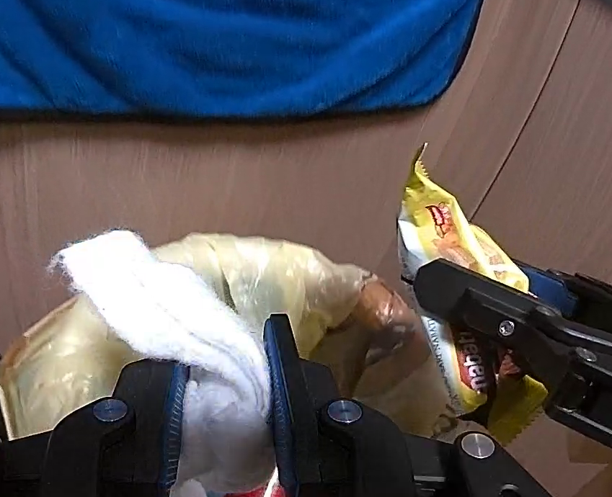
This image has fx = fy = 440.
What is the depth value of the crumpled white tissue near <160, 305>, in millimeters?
Roughly 97 millimeters.
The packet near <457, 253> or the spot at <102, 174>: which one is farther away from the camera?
The spot at <102, 174>.
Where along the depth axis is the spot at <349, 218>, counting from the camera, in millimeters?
Roughly 385 millimeters.
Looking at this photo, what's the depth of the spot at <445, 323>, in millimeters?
Roughly 156 millimeters.
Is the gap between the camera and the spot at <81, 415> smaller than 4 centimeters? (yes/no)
No.
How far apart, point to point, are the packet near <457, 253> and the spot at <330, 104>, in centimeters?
Roughly 14.0 centimeters.
